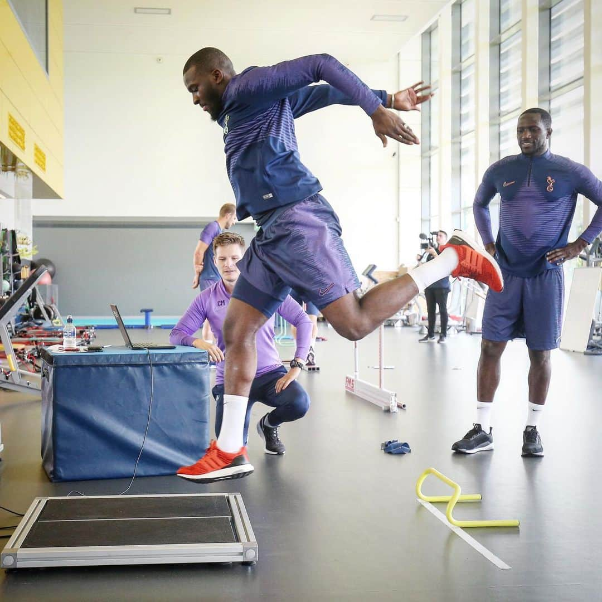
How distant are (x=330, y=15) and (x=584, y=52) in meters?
5.49

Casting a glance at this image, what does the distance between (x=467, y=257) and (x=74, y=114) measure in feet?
47.3

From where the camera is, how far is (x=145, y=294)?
15977mm

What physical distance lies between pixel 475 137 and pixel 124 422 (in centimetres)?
1054

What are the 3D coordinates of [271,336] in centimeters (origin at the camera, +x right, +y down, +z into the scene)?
(-15, 18, 343)

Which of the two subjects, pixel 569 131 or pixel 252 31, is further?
pixel 252 31

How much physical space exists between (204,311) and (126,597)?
1822mm

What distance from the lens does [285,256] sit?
2145mm

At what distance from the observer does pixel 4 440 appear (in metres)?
3.53

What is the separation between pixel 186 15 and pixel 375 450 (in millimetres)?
11538

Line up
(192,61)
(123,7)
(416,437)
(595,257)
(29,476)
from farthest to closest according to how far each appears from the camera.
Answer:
(123,7) > (595,257) > (416,437) > (29,476) > (192,61)

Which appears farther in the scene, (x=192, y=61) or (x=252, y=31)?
(x=252, y=31)

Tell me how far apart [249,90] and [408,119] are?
14.4 m

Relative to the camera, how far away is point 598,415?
424cm

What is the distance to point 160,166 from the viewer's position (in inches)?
607

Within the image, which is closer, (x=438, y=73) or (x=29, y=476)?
(x=29, y=476)

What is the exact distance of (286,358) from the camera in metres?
7.61

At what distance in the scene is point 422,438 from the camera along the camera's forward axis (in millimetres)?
3627

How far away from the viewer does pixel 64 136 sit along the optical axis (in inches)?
599

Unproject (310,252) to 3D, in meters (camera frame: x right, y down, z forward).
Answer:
(0.03, -0.15, 2.12)

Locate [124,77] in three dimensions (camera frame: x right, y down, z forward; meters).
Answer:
(-3.93, -4.96, 15.29)

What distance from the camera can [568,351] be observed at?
8.43m

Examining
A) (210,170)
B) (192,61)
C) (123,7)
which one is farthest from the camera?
(210,170)
